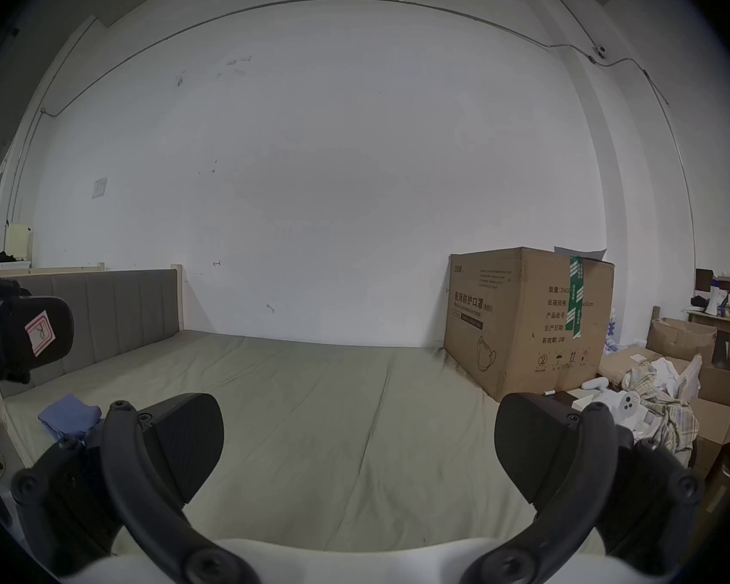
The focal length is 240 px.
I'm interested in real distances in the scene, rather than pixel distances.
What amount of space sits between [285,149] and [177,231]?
803 mm

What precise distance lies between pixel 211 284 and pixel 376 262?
0.918m

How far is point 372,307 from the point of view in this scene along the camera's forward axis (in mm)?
1239

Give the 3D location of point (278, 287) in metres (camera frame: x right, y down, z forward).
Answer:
(-0.447, -0.020, 1.205)

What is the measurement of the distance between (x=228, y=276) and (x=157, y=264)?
1.810 ft

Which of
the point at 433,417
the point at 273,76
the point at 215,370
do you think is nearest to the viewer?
the point at 433,417

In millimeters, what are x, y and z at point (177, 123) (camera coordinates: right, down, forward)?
(-1265, -1130, 1050)

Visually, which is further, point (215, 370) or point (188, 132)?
point (188, 132)

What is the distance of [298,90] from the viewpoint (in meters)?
1.088

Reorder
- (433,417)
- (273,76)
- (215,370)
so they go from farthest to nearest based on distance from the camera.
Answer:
(273,76) > (215,370) > (433,417)

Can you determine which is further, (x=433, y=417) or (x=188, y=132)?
(x=188, y=132)

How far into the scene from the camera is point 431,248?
1224 millimetres

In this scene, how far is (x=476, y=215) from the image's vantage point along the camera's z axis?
1218 millimetres

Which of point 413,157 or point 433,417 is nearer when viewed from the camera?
point 433,417

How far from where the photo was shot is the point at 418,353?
1159mm

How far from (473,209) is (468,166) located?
25.7 cm

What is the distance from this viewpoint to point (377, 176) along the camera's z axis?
3.846 ft

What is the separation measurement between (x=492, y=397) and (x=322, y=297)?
89.0 cm

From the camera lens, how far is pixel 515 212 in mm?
1228

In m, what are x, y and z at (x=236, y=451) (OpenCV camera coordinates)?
(-0.265, 0.340, 0.396)

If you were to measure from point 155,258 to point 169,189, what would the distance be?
1.450 ft

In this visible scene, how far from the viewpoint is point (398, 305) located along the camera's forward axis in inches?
48.97

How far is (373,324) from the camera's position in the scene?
1248 millimetres
